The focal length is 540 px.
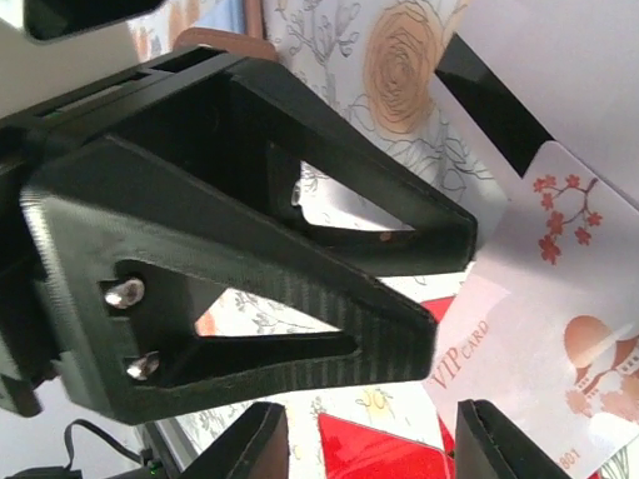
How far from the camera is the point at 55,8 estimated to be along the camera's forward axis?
0.350ft

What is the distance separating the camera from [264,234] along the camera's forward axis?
105mm

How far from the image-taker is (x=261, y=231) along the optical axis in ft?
0.344

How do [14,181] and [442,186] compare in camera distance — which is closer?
[14,181]

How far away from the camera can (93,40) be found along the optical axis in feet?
0.473

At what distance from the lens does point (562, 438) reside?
11.7 centimetres

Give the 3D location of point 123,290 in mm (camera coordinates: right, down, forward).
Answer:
(-40, 10, 113)

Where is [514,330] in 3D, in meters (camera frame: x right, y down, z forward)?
(0.048, 0.022, 0.128)

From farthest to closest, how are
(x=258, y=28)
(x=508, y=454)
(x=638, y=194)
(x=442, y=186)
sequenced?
(x=258, y=28) → (x=442, y=186) → (x=638, y=194) → (x=508, y=454)

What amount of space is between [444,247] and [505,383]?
38 mm

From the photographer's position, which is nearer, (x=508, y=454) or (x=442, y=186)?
(x=508, y=454)

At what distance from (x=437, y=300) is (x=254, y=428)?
0.280 ft

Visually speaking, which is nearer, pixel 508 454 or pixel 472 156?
pixel 508 454

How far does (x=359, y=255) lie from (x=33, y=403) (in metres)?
0.089

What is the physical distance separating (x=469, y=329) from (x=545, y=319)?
27 millimetres

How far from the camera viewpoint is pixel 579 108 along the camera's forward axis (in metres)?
0.107

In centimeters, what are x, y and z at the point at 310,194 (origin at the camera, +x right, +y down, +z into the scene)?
(-0.3, -1.8, 21.9)

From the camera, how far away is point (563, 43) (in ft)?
0.357

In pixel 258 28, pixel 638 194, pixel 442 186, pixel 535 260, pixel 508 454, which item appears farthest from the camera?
pixel 258 28

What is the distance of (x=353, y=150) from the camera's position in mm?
137

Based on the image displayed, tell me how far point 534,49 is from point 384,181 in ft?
0.155

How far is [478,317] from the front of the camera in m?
0.139

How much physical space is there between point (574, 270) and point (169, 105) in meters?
0.101
